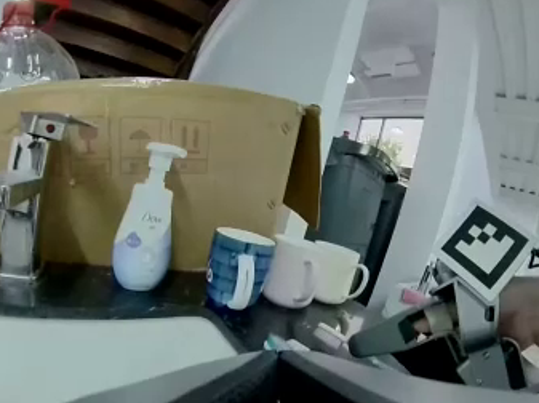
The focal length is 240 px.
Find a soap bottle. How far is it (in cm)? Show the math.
Pixel: (139, 245)
Endpoints: (125, 213), (170, 220)
Apparent size = sqrt((170 - 125)^2 + (220 - 213)^2) = 46 px
Actual size: about 5.0 cm
Depth = focal length * actual size / apparent size = 240 * 5.0 / 46 = 26.1 cm
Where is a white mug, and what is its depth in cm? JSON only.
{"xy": [338, 263], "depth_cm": 37.9}
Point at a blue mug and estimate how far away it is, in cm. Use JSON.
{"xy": [239, 253], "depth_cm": 25.1}
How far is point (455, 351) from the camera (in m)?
0.179
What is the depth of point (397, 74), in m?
2.933
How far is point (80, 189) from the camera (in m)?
0.241
